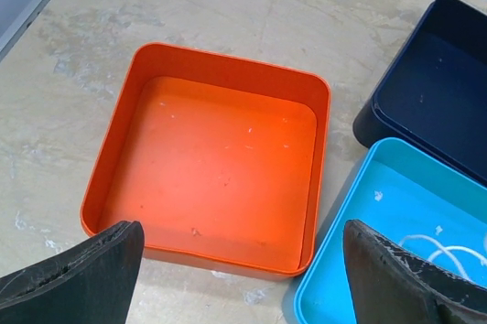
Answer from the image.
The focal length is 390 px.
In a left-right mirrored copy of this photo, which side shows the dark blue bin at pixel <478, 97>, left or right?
left

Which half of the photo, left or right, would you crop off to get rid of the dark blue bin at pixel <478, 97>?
right

